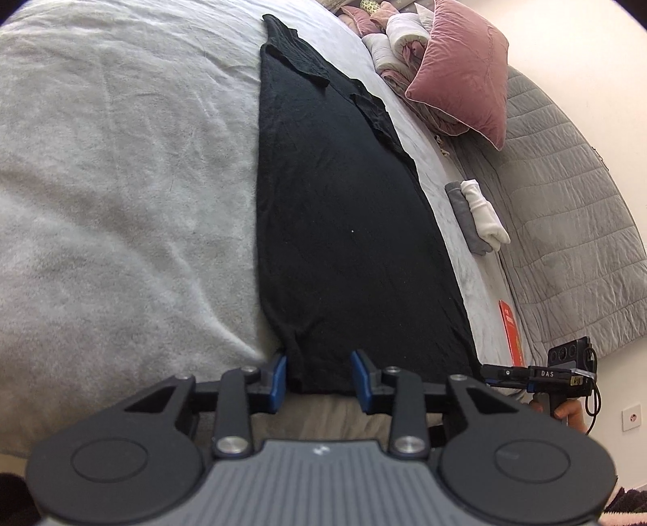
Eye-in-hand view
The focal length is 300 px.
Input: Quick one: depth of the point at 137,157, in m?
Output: About 0.13 m from the camera.
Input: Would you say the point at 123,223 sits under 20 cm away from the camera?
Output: yes
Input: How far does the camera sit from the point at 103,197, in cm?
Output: 11 cm from the camera.
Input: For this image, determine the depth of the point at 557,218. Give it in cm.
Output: 84 cm, roughly.
